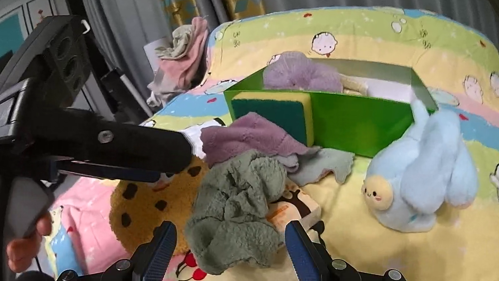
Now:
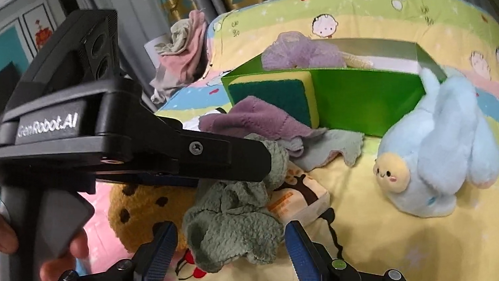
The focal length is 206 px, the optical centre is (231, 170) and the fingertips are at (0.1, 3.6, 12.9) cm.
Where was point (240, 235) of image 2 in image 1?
[244, 241]
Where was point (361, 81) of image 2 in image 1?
[356, 106]
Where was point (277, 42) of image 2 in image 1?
[278, 59]
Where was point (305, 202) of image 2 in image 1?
[299, 215]
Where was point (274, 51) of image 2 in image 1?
[276, 69]
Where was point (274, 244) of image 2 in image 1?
[272, 251]
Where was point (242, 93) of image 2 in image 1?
[244, 109]
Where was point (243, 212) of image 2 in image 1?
[245, 221]
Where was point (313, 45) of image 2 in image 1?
[313, 66]
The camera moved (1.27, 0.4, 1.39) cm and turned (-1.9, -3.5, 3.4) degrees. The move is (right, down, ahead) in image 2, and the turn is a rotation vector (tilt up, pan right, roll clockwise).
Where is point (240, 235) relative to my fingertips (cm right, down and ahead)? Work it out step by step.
Match in image 1: (244, 241)
Lens distortion: small
Without the rotation = (244, 241) rotated by (1.9, 3.5, -3.4) degrees = (260, 233)
Disparity in x = 260 - 240 = 20 px
Pixels from centre = 260 - 231 = 29 px
Depth = (focal length · move right - pixels from centre · move ahead) / disparity = (206 · 1.27 - 29 · 1.39) / 20 = (261.62 - 40.31) / 20 = 221.31 / 20 = 11.1 cm
Right of the camera = (x - centre x) · depth / focal length = (240 - 231) · 11.1 / 206 = 0.5 cm
Down from the camera = (y - centre y) · depth / focal length = (235 - 170) · 11.1 / 206 = 3.5 cm
Offset = (right, down, depth) - fingertips = (0.5, 3.5, 11.1) - (0.1, 3.6, 12.9) = (0.4, -0.1, -1.8) cm
Between the fingers? yes
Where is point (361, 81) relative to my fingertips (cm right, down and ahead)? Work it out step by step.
Match in image 1: (356, 106)
Lens distortion: too large to triangulate
Depth by eye ≈ 14.8 cm
Right of the camera ≈ 11.9 cm
Down from the camera ≈ -8.1 cm
Offset = (right, down, depth) - fingertips = (11.9, -8.1, 14.8) - (0.1, 3.6, 12.9) = (11.8, -11.7, 1.9) cm
Between the fingers? no
